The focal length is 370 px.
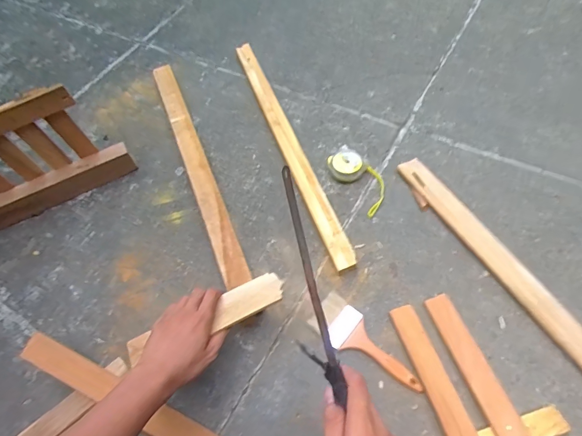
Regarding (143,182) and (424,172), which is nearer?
(424,172)

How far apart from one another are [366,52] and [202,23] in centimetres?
57.9

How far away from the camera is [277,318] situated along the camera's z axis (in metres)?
0.615

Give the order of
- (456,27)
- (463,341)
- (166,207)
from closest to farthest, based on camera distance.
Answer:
1. (463,341)
2. (166,207)
3. (456,27)

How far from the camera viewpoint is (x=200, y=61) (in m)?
1.082

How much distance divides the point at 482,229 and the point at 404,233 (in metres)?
0.136

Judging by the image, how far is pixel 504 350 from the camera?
0.558 m

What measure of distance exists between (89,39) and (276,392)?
1396 mm

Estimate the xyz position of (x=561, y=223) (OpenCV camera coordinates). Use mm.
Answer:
(484, 10, 664)

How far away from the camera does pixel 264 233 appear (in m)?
0.705

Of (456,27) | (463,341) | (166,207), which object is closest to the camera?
(463,341)

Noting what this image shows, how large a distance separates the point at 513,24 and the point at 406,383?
39.48 inches

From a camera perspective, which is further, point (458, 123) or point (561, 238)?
point (458, 123)

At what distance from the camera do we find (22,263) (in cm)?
76.1

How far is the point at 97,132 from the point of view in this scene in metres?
0.987

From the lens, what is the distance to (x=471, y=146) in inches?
30.80

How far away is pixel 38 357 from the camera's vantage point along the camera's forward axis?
1.888 ft

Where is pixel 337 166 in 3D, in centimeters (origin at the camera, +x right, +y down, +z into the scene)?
(9.4, -10.3, 74.9)

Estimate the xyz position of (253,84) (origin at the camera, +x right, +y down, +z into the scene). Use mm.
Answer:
(-98, -346, 957)

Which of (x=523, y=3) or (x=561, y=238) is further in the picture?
(x=523, y=3)

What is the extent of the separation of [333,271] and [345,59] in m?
0.643

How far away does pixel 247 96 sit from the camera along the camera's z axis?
952 mm

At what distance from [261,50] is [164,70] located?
0.281 m
